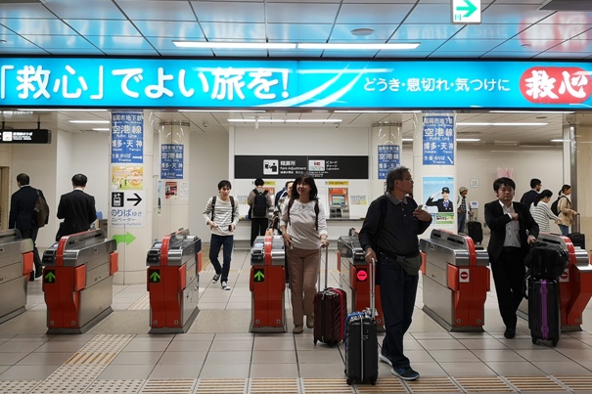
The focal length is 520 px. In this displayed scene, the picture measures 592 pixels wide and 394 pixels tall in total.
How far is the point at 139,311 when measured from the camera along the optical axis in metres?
6.48

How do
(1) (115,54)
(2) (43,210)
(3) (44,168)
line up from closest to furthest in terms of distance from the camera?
(1) (115,54) → (2) (43,210) → (3) (44,168)

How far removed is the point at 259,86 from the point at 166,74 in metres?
0.91

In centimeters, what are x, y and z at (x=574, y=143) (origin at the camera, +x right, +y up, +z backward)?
(635, 123, -1178)

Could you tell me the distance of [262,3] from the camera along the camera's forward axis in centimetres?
454

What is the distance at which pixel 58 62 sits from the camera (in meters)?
5.01

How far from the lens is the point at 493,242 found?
17.5 ft

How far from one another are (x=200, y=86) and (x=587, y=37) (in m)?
4.11

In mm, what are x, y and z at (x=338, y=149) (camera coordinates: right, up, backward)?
(1090, 1241, -13392)

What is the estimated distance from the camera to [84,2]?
4.55 meters

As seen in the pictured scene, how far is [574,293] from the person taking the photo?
559 cm

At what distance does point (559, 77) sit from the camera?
514 centimetres

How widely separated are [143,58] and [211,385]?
3.11 metres

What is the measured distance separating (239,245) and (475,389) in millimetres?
9902

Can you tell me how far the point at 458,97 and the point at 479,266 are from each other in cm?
175

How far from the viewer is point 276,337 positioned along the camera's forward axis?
17.4 ft

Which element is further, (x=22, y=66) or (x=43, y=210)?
(x=43, y=210)

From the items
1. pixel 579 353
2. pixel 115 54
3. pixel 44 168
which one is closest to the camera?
pixel 579 353

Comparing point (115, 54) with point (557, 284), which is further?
point (115, 54)

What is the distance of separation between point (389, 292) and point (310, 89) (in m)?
2.16

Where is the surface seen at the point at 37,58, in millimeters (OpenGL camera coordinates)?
(-2516, 1354, -5038)

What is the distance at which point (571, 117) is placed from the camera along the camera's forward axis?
37.0 ft

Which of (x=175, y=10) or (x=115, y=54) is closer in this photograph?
(x=175, y=10)
